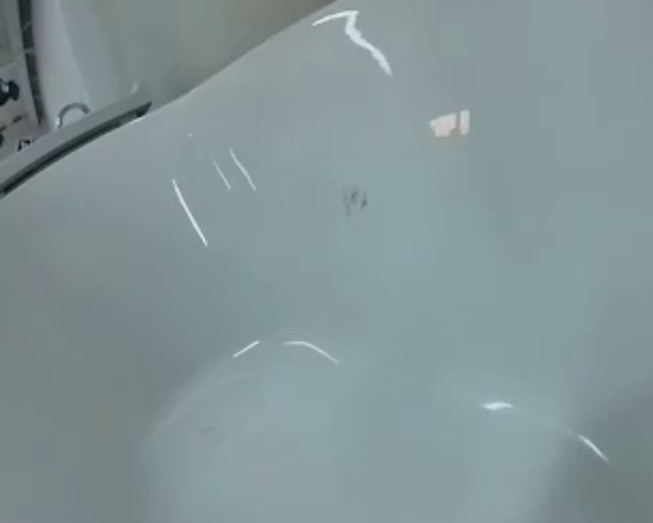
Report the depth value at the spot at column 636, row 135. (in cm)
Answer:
14.6 cm
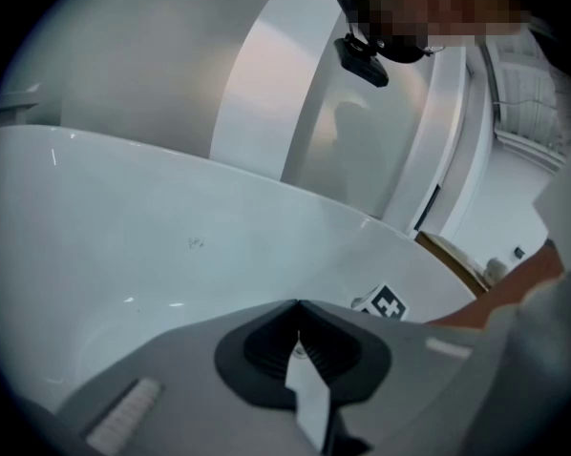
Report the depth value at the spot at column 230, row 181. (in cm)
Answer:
31.5 cm
